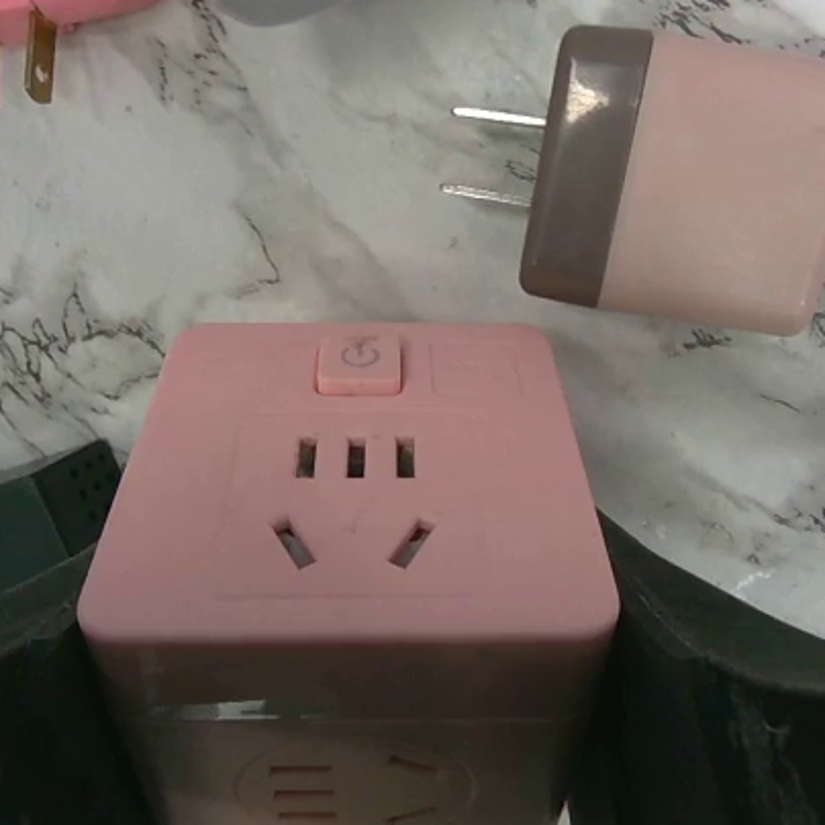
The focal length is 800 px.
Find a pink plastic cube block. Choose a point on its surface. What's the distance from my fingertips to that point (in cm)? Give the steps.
Where the fingertips would meet: pixel (381, 504), depth ≈ 14.9 cm
Pink plastic cube block: pixel (350, 607), depth ≈ 8.3 cm
Forward = object depth - fingertip depth = 8.3 - 14.9 = -6.6 cm
Right of the fingertips ≈ -0.1 cm
Down from the fingertips ≈ 0.2 cm
Total distance = √(forward² + right² + down²) = √((-6.6)² + (-0.1)² + 0.2²) = 6.6 cm
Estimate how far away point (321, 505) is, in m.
0.093
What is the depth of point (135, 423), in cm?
17.9
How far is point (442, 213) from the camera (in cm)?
15.1
